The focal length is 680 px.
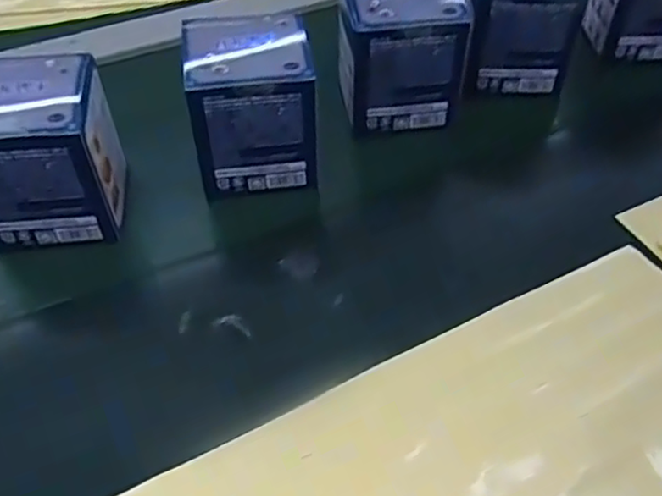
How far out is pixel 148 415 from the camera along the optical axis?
1.726ft

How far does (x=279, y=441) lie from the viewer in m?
0.358

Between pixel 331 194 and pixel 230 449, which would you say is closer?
pixel 230 449

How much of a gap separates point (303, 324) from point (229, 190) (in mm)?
123

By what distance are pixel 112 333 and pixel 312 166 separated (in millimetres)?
207

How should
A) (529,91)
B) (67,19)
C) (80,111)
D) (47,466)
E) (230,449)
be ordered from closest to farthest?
(230,449)
(80,111)
(47,466)
(529,91)
(67,19)

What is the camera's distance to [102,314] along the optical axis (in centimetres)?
53.2

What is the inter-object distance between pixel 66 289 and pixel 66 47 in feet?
0.696

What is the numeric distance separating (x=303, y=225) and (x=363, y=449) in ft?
0.681

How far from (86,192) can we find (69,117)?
0.051 m

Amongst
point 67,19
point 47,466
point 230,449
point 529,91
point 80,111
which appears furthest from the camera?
point 67,19

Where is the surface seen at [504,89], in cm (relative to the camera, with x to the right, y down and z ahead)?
(14.2, -12.9, 56.4)

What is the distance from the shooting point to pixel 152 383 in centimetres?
53.2

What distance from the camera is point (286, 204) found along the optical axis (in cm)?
50.0

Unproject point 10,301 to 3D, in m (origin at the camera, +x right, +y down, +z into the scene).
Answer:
(-0.240, 0.041, 0.511)

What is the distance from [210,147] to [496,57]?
0.241 meters

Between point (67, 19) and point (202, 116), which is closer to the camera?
point (202, 116)

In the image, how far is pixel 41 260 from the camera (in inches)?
20.47

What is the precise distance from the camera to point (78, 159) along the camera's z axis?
16.06 inches

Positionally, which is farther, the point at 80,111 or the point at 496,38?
the point at 496,38

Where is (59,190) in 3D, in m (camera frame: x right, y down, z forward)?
(-0.166, -0.035, 0.423)

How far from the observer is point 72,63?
0.433m

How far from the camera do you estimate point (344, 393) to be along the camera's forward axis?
361 millimetres
